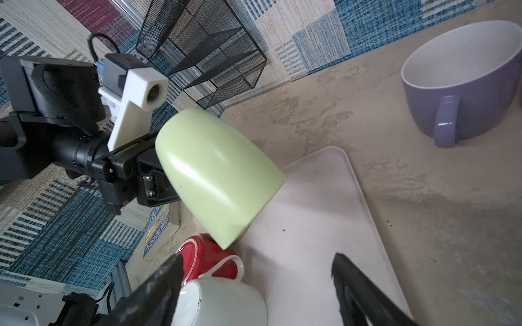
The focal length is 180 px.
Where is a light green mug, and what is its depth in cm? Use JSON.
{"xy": [225, 179], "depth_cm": 13.1}
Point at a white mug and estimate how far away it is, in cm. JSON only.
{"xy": [216, 301], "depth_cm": 20.2}
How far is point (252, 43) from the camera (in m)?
0.58
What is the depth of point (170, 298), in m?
0.08
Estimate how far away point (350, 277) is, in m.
0.08
